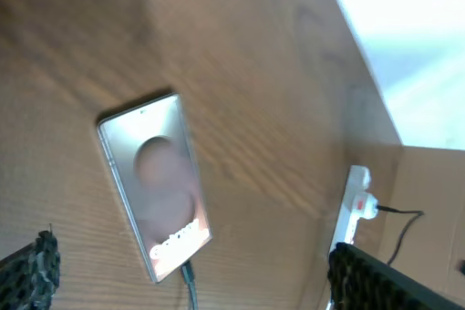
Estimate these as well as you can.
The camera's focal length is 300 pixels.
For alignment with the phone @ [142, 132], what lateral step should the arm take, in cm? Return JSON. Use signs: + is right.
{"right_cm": -4.6}
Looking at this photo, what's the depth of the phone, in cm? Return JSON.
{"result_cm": 23.8}
